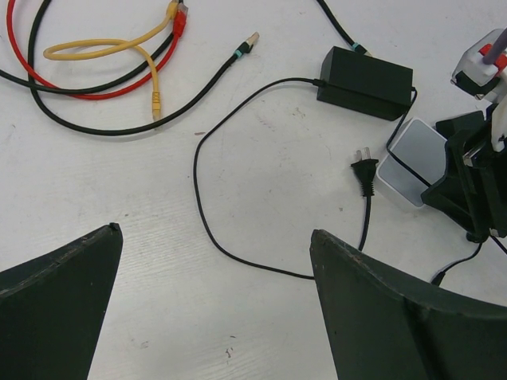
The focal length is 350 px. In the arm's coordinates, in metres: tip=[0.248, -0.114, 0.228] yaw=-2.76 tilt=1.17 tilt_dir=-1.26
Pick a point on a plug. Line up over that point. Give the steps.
Plug: at (365, 165)
Where the gripper would land: (189, 269)
Error right in the image ≈ 0.195 m
Error up in the image ≈ 0.119 m
Image right, in the arm's axes = (cos(yaw), sin(yaw)) = (cos(-2.76), sin(-2.76)) = (-0.928, -0.372)
Image up, in the arm's axes = (-sin(yaw), cos(yaw)) = (0.372, -0.928)
Move = error right · image right + error up · image up = 0.195 · (-0.928, -0.372) + 0.119 · (0.372, -0.928) = (-0.137, -0.183) m
New position = tip + move = (0.248, -0.114) + (-0.137, -0.183) = (0.111, -0.297) m
Distance to move = √((-0.137)² + (-0.183)²) = 0.229 m
Lined up before the move (within 0.02 m)? 0.229 ≥ 0.02, so no
